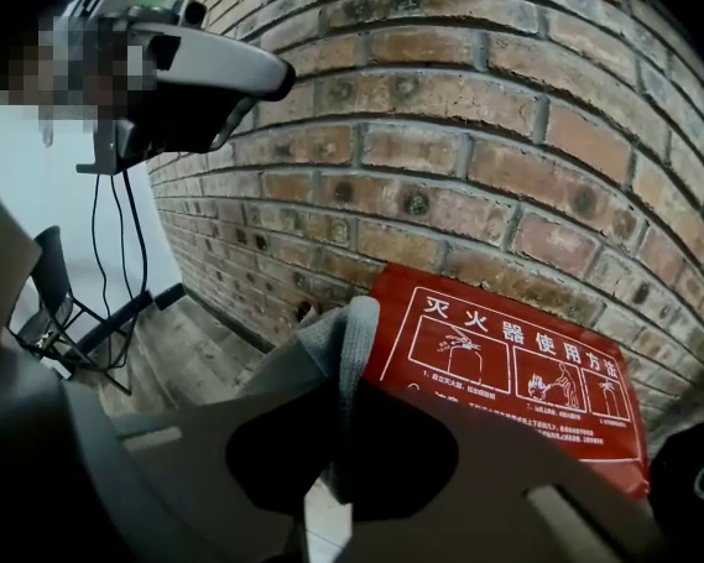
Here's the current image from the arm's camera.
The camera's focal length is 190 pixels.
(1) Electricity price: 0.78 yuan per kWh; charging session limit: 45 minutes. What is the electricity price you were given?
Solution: 0.78 yuan per kWh
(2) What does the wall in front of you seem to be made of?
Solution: Bricks and mortar
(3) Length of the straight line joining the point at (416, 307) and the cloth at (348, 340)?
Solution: The distance separating the point at (416, 307) and the cloth at (348, 340) is roughly 9.2 centimeters.
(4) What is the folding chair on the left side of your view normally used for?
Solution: Sitting on
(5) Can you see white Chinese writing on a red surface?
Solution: Yes, there is.
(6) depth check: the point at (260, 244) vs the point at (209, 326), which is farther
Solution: In terms of distance to the camera, between the point at (260, 244) and the point at (209, 326) the larger belongs to the point at (209, 326).
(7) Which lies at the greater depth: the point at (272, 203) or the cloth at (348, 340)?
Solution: Of the two, the point at (272, 203) and the cloth at (348, 340), the farther is the point at (272, 203).
